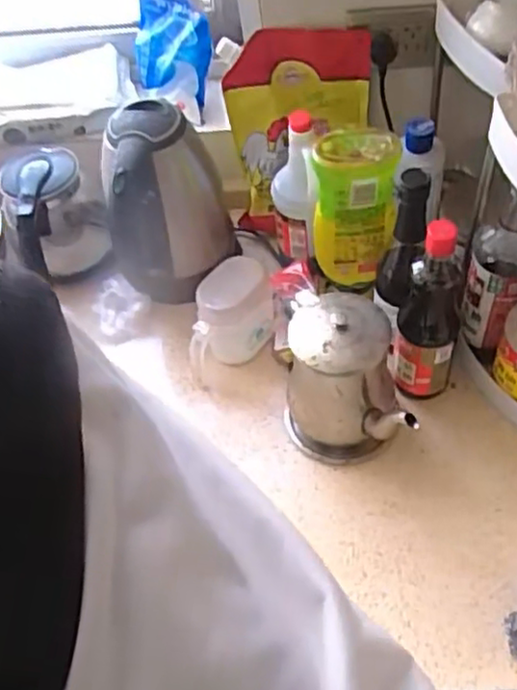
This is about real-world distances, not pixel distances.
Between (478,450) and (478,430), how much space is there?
0.090ft

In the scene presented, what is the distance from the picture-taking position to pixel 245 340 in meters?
0.820

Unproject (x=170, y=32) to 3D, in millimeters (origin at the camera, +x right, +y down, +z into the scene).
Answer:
(-111, -400, 888)

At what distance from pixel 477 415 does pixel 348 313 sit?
0.733ft

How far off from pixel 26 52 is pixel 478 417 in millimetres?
806

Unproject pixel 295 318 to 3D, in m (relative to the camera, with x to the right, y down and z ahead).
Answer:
(0.038, -0.027, 0.696)

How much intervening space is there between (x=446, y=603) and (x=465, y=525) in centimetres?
8.6

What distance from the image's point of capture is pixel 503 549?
66.9 centimetres

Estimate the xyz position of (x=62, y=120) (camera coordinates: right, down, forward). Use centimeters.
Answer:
(-26.4, -30.1, 93.7)

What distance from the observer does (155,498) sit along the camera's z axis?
0.246 m

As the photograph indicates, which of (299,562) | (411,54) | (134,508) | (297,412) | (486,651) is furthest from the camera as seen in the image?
(411,54)

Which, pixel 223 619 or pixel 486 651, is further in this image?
pixel 486 651

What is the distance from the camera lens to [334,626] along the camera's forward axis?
10.29 inches

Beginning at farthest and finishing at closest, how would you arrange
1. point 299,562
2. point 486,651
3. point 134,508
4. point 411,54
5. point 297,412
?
point 411,54 > point 297,412 > point 486,651 > point 299,562 > point 134,508

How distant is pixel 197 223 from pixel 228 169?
14.9 centimetres

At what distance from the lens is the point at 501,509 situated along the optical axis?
69.2 cm

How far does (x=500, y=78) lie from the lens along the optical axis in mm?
661

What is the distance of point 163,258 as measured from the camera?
0.865 metres

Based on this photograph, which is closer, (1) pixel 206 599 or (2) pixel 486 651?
(1) pixel 206 599

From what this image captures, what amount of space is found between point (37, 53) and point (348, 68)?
459mm

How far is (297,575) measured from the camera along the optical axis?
0.896 feet

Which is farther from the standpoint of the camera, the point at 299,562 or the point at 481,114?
the point at 481,114

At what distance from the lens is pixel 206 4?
0.988 m
